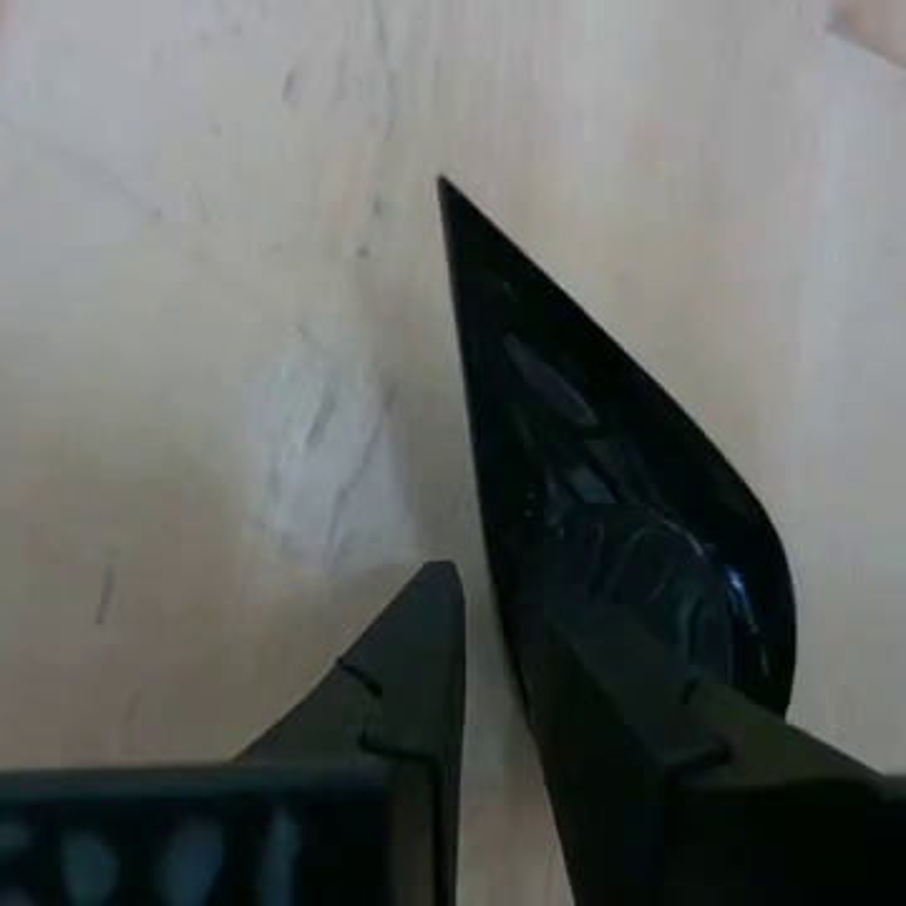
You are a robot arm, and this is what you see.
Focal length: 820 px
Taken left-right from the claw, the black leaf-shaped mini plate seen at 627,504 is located 0.018 m to the right.
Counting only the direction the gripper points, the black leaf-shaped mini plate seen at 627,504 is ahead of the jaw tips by 0.011 m.
